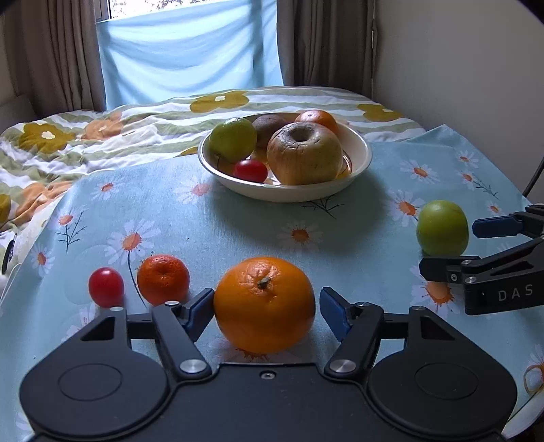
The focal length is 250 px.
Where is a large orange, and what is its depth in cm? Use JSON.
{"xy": [263, 300], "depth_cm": 11.8}
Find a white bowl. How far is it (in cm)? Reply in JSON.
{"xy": [354, 145], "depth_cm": 28.8}
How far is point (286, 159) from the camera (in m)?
0.209
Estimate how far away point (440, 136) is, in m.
0.378
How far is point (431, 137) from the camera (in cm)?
38.7
